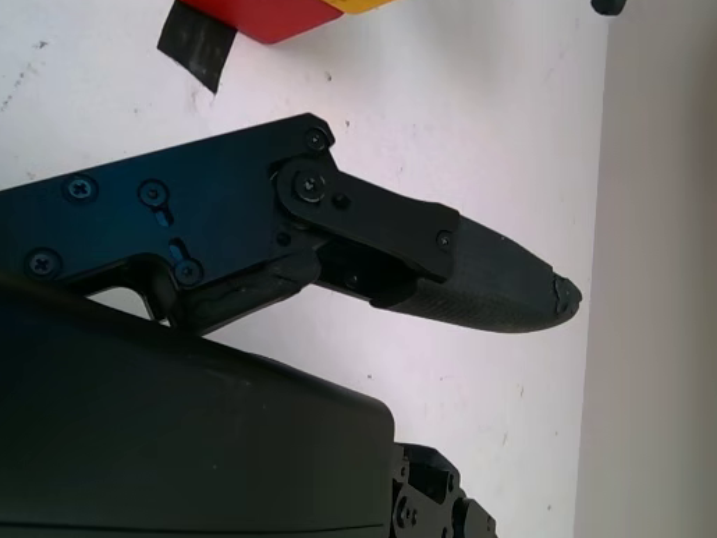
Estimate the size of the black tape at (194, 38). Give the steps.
Physical size ≈ 2.9 cm
Edges: (163, 29), (226, 62)
Size in pixels = √((226 - 163)² + (62 - 29)²) = 71 px
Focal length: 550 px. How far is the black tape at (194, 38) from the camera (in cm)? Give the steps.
Depth = focal length × physical size / size in pixels = 550 × 2.9 / 71 = 22.5 cm
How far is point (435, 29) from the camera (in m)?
0.381
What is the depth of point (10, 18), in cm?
16.2
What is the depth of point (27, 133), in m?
0.164
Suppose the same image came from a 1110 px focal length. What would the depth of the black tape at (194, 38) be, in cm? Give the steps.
Depth = focal length × physical size / size in pixels = 1110 × 2.9 / 71 = 45.3 cm
